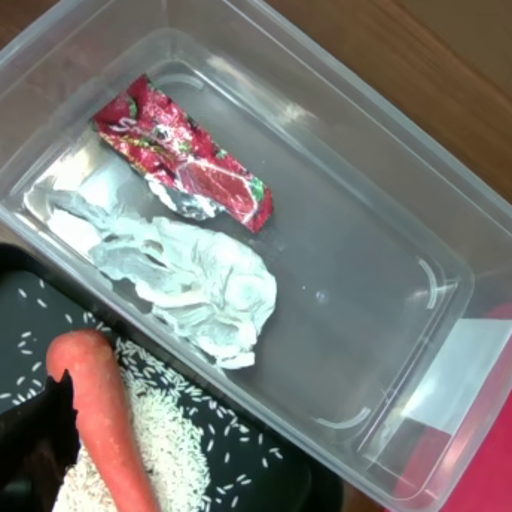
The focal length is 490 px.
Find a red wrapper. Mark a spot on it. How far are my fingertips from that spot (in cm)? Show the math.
Where the fingertips would meet: pixel (304, 416), depth ≈ 9.5 cm
Red wrapper: pixel (148, 127), depth ≈ 34.5 cm
Forward = object depth − fingertip depth = 34.5 − 9.5 = 25.0 cm
Right of the fingertips ≈ -11.4 cm
Down from the fingertips ≈ -11.8 cm
Distance = √(forward² + right² + down²) = √(25.0² + (-11.4)² + (-11.8)²) = 29.9 cm
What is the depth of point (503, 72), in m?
0.436
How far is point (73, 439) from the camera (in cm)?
9.7
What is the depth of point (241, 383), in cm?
33.4
